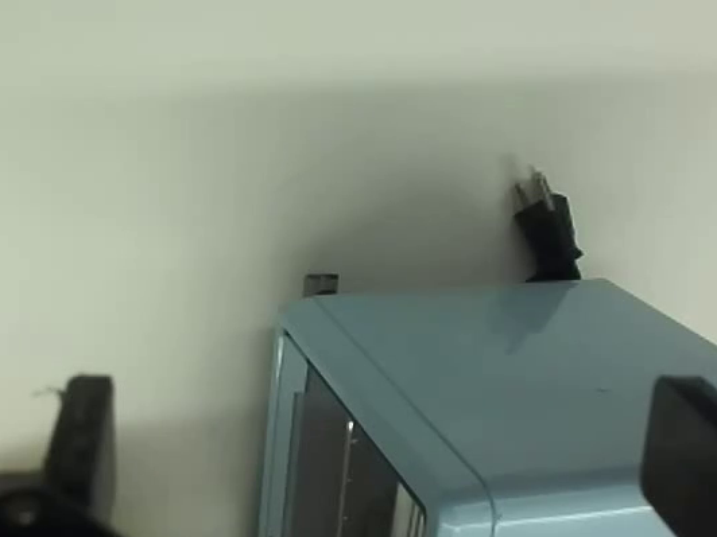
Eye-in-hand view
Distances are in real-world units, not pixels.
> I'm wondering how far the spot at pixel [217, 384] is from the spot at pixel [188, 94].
About 15.5 centimetres
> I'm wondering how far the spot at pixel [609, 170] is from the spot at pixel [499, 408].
About 21.3 centimetres
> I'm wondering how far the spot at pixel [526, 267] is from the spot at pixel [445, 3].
About 15.6 centimetres
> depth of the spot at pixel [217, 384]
About 51.4 centimetres
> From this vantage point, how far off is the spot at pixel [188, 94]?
About 44.9 centimetres
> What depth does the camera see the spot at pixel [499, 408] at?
About 38.9 centimetres
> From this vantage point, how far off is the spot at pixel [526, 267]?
About 56.2 centimetres
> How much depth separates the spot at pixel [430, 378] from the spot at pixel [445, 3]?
About 7.4 centimetres
